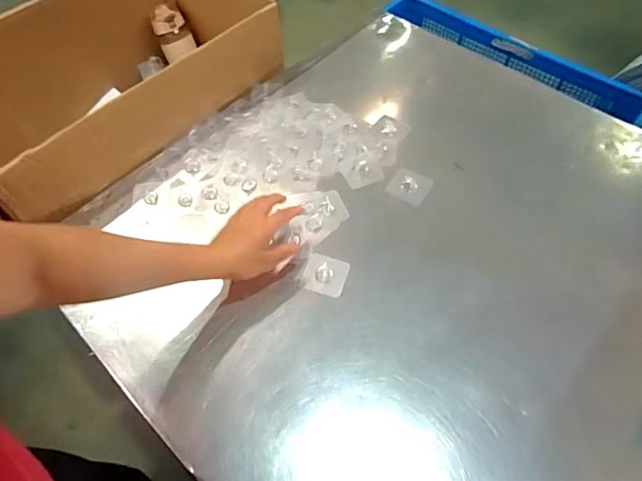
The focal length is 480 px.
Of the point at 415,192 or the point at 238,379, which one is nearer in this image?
the point at 238,379

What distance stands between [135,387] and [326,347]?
231 mm

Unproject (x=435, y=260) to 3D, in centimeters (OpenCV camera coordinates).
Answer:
(15.2, 2.7, 65.0)

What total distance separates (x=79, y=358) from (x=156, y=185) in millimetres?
938

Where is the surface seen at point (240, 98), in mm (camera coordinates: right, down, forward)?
(-142, -250, 835)

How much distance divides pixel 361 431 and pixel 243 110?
54.3 centimetres

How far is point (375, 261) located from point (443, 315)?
0.11 m

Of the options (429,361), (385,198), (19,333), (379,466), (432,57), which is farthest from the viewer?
(19,333)

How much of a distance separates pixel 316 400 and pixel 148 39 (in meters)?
0.92

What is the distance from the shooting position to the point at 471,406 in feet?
1.79

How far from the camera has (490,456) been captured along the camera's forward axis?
1.718 feet

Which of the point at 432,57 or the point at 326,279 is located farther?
the point at 432,57

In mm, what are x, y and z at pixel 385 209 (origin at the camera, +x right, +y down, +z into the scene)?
(93, -45, 700)

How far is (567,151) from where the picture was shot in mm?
818

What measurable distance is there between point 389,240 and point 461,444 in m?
0.27

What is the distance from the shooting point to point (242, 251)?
55.7 cm

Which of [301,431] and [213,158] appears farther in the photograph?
[213,158]

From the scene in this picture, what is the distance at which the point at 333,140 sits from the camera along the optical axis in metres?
0.76

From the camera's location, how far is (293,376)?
561mm

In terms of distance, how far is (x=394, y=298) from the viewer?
617 mm

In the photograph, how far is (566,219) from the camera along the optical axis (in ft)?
2.63

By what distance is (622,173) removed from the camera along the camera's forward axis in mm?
777

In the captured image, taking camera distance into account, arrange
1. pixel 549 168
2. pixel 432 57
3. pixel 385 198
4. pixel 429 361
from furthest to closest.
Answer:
pixel 432 57
pixel 549 168
pixel 385 198
pixel 429 361
